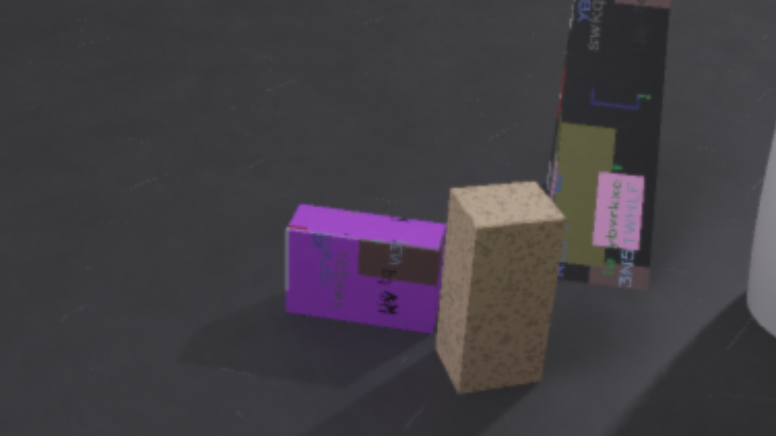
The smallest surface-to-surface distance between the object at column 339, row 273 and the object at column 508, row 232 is 1.2 centimeters.
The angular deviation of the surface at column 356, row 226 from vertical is 89 deg.
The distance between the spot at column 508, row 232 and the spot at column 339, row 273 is 10.9 centimeters.
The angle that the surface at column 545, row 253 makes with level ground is 90 deg.
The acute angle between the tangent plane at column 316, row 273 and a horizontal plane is 90 deg.
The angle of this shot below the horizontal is 30 deg.
